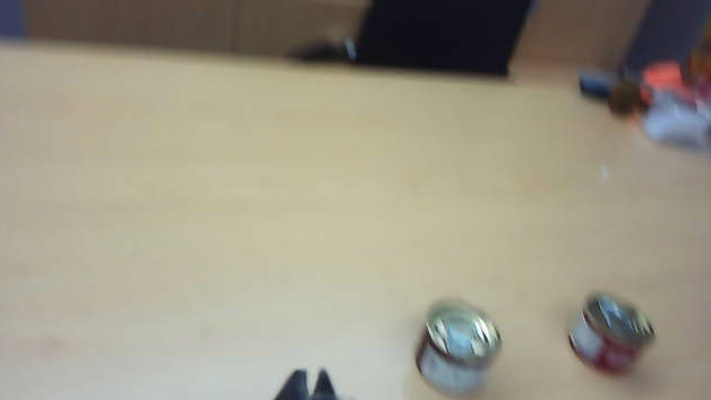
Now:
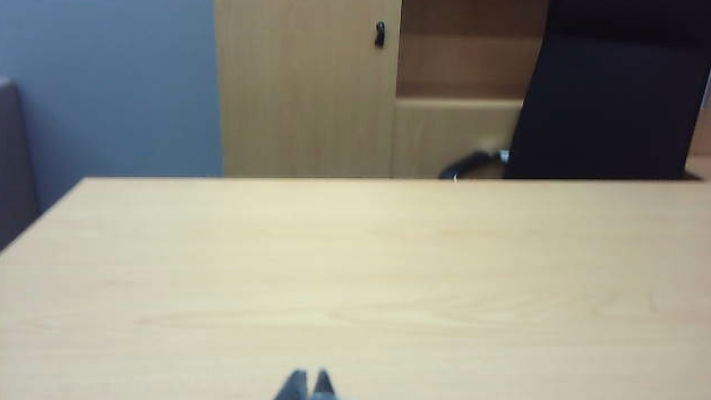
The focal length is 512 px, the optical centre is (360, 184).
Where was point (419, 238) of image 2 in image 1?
[255, 120]
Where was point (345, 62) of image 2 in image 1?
out of view
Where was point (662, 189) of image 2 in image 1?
[485, 86]
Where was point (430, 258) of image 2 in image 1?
[266, 140]
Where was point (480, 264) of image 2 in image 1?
[316, 147]
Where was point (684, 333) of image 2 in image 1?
[487, 207]
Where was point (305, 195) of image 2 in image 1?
[125, 69]
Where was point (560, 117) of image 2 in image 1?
[405, 12]
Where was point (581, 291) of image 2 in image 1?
[406, 172]
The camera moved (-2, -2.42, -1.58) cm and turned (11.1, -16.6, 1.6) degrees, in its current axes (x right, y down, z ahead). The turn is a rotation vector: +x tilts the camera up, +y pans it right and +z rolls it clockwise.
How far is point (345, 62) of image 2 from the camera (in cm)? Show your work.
Match in image 1: out of view, so can't triangulate
Depth by eye ≈ 155.7 cm
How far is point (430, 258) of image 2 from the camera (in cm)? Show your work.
Match in image 1: (266, 140)
Lens distortion: small
With the camera's turn undone = (266, 140) rotated by (-11.1, 16.6, -1.6) degrees = (416, 241)
Parallax in y = 241 − 258 = -17 px
Pixels from centre = 241 − 184 = 57 px
Depth = (focal length × move down − pixels from centre × move ahead) / parallax = (512 × (-2.42) − 57 × (-1.58)) / (-17) = (-1239.04 − (-90.06)) / (-17) = -1148.98 / (-17) = 67.6 cm
